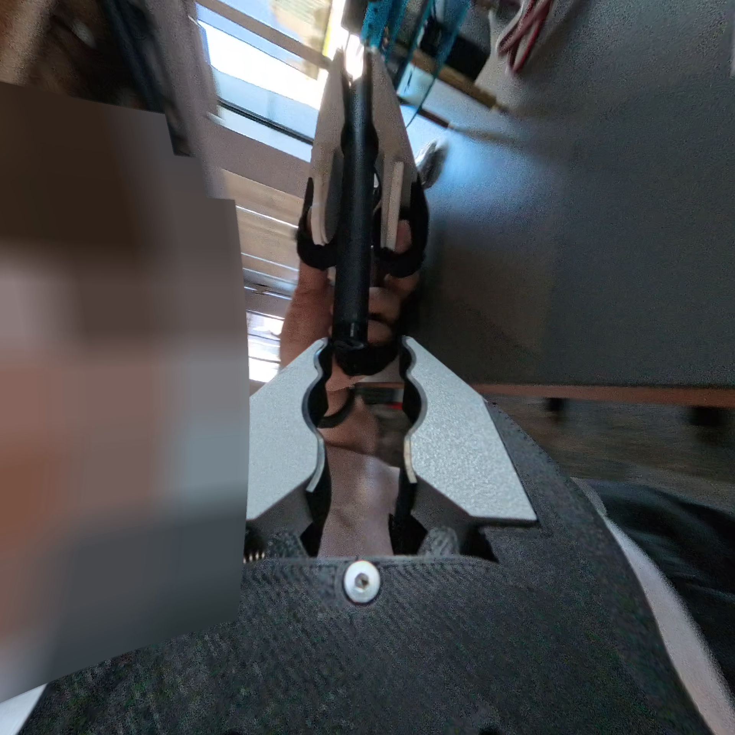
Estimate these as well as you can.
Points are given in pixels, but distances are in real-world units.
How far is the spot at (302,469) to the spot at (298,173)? 587.2 cm.
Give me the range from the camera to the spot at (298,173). 493.0 cm.
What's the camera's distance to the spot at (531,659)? 4.2 cm.
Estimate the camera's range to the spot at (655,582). 29.4 cm.
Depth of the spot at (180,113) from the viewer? 418.5 cm.
